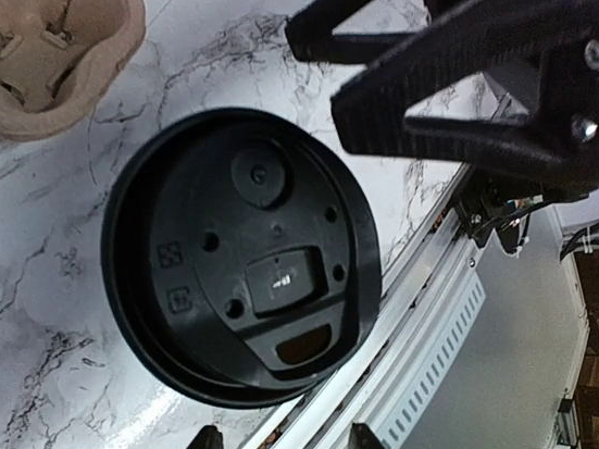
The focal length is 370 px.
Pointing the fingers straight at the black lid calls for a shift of 1.1 centimetres to the left and 5.0 centimetres up.
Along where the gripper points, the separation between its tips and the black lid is 1.6 centimetres.
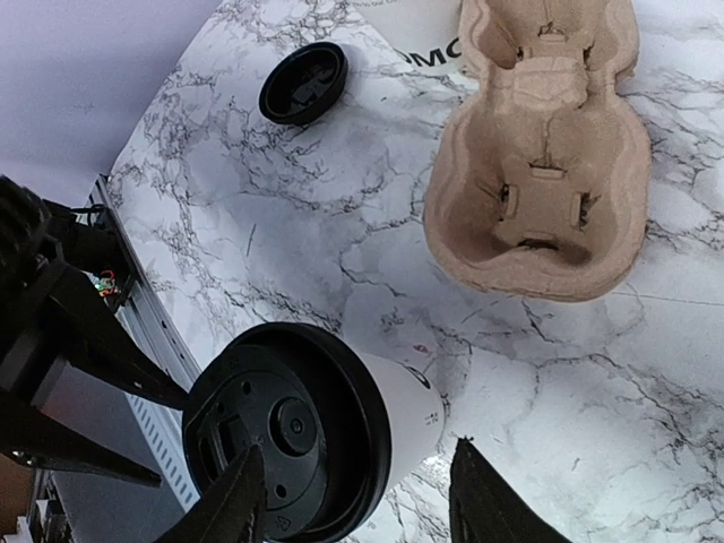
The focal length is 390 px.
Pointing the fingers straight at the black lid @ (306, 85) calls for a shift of 4.3 centimetres to the left and 9.4 centimetres up.
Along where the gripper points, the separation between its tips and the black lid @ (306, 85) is 31.2 centimetres.
